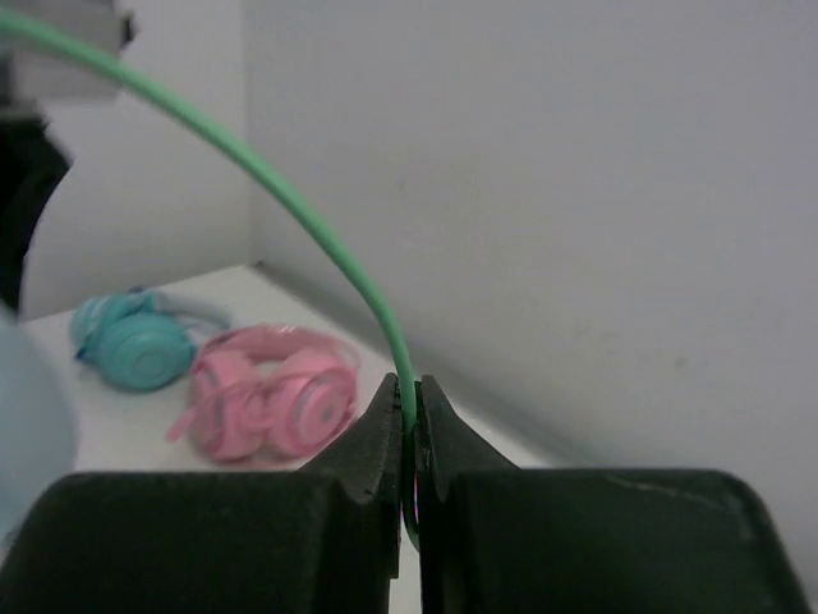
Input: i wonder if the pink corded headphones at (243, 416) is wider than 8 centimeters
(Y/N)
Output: Y
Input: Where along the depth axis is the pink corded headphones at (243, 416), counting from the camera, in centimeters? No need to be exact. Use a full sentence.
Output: The depth of the pink corded headphones at (243, 416) is 44 centimeters.
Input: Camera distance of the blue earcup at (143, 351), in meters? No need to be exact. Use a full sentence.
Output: The camera is separated from the blue earcup at (143, 351) by 0.53 meters.
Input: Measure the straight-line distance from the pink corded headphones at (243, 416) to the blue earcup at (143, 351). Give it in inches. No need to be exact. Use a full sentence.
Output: As the crow flies, the pink corded headphones at (243, 416) to the blue earcup at (143, 351) is 7 inches.
